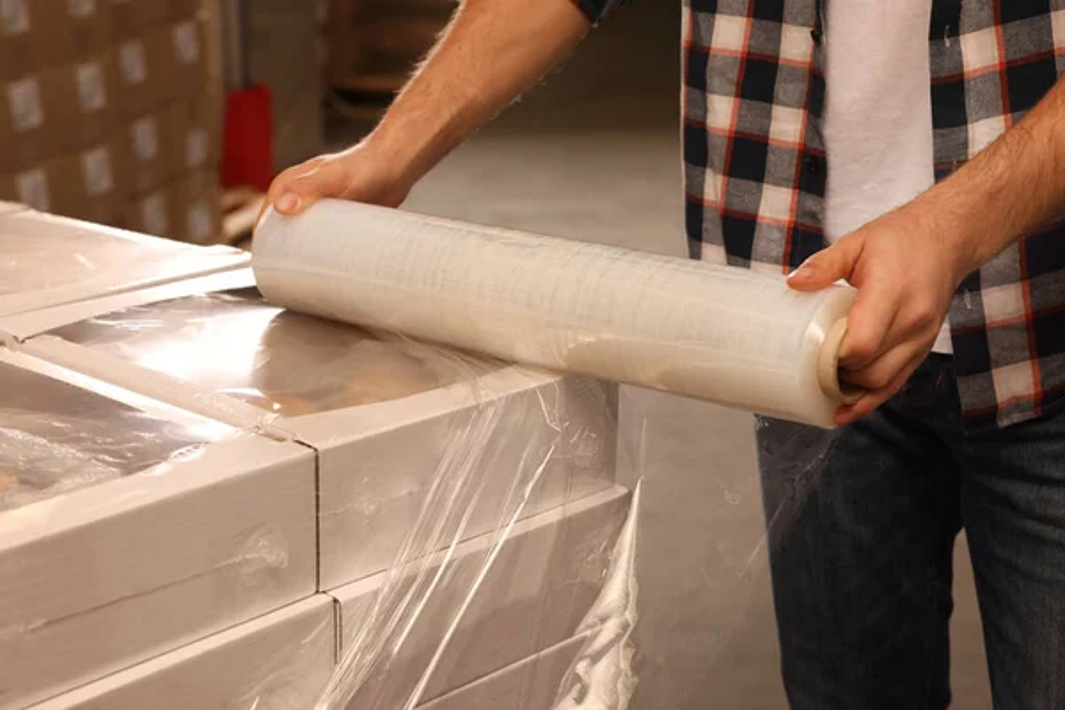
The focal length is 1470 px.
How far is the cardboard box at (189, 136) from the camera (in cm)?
376.2
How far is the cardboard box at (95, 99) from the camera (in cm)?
329.7
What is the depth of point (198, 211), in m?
3.850
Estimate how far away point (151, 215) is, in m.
3.652
